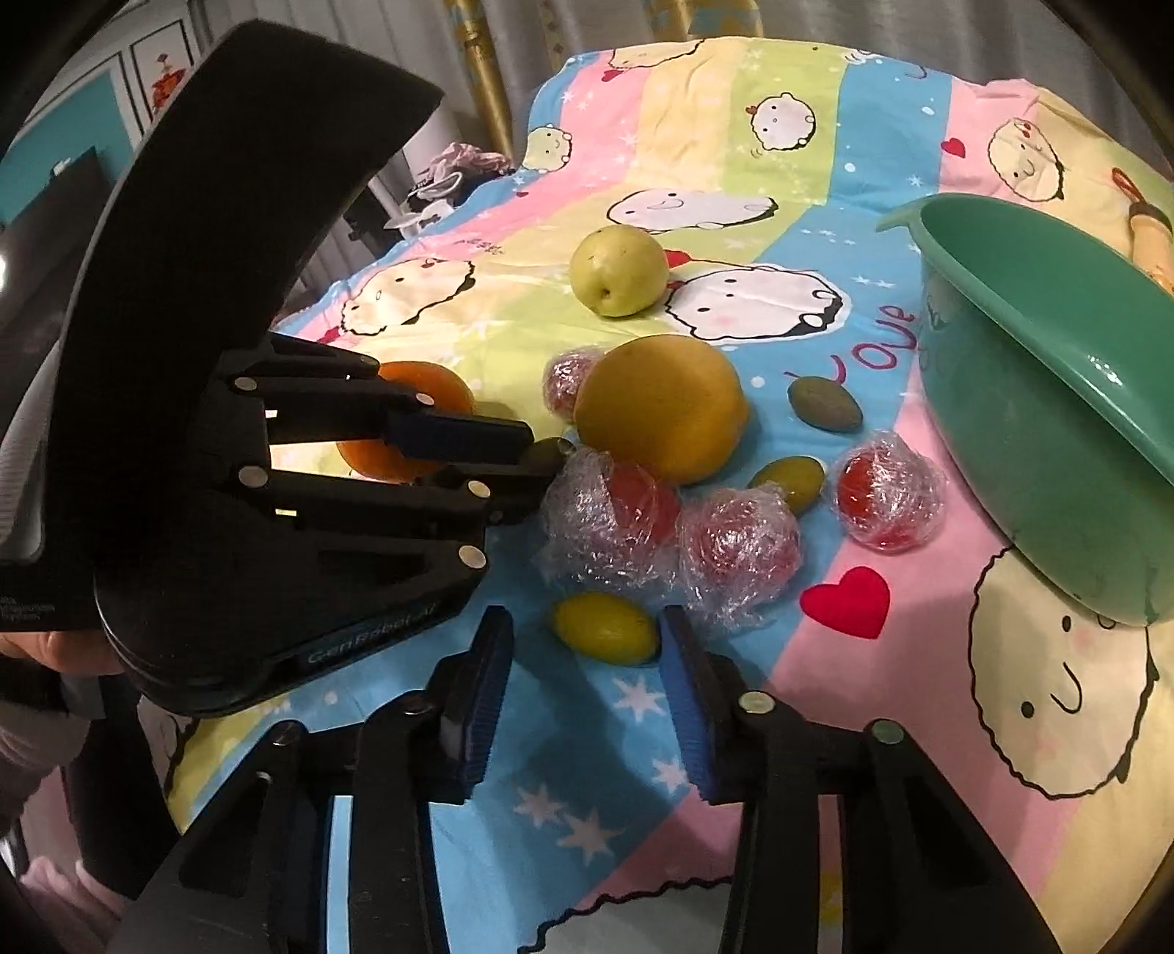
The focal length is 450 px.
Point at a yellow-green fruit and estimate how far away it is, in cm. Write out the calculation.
Pixel: (601, 627)
Endpoints: (596, 658), (616, 596)
Size in pixels = sqrt((616 - 596)^2 + (658 - 596)^2) = 65 px
Real size ≈ 1.7 cm
Distance = focal length * real size / size in pixels = 450 * 1.7 / 65 = 11.8 cm
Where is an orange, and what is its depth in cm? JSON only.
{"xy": [381, 461], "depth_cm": 15.7}
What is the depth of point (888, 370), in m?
0.169
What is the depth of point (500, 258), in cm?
35.5
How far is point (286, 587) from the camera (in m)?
0.067
